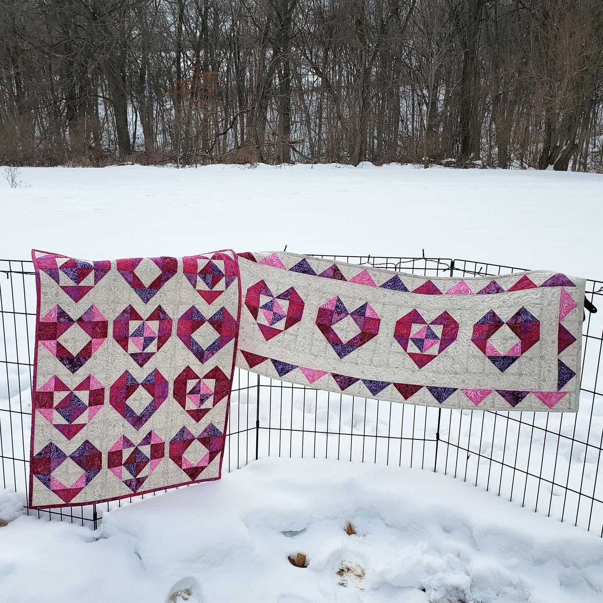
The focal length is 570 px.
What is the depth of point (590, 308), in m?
2.482
